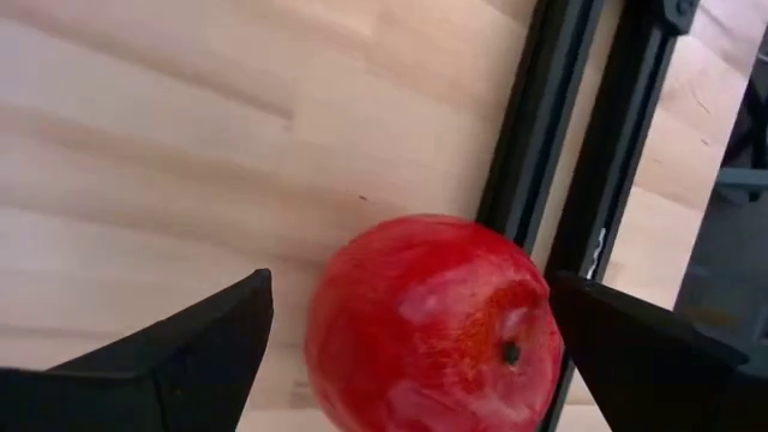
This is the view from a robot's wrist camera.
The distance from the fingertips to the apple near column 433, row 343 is 1.8 cm.
